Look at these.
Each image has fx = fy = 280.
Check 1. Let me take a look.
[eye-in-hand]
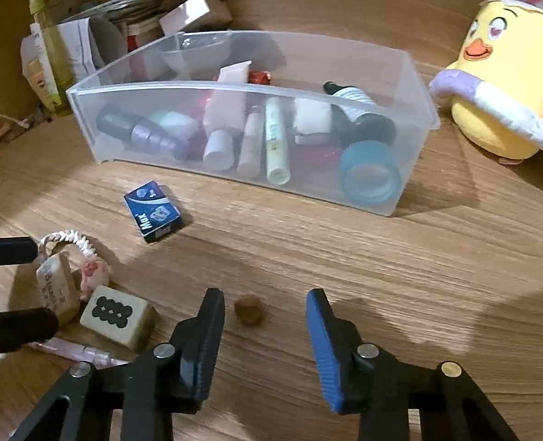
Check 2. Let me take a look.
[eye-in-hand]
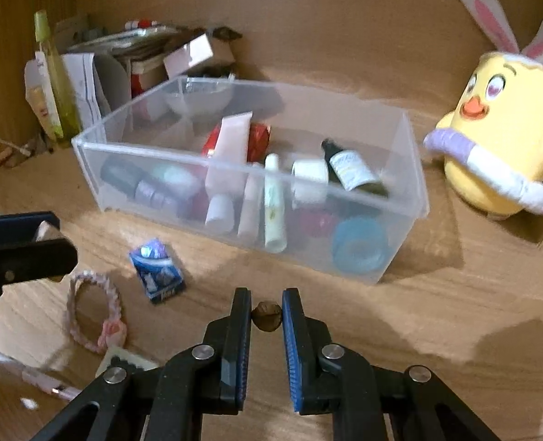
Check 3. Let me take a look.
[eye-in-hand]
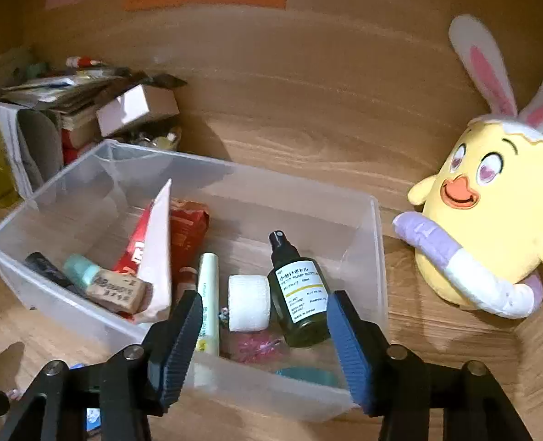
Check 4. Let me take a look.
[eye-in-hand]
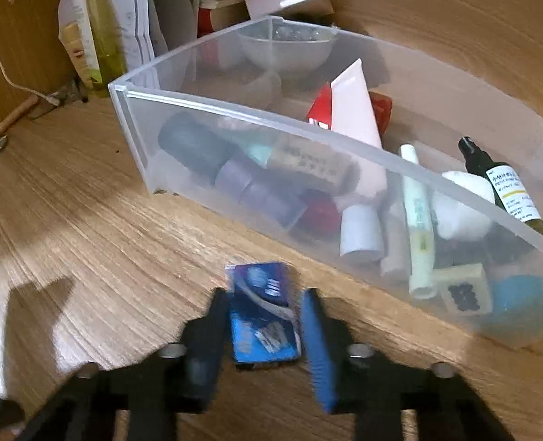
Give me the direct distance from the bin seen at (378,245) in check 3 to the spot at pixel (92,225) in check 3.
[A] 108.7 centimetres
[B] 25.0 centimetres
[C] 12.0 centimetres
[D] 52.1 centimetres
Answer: [B] 25.0 centimetres
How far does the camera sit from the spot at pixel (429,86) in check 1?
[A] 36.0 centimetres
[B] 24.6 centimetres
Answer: [B] 24.6 centimetres
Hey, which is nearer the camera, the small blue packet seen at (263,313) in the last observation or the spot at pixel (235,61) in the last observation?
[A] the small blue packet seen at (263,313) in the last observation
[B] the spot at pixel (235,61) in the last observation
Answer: [A] the small blue packet seen at (263,313) in the last observation
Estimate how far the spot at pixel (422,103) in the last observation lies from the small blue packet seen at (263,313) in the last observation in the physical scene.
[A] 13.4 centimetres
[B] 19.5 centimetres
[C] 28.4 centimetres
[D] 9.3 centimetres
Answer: [B] 19.5 centimetres
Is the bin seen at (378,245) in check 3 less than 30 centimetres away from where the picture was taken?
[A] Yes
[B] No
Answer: [A] Yes
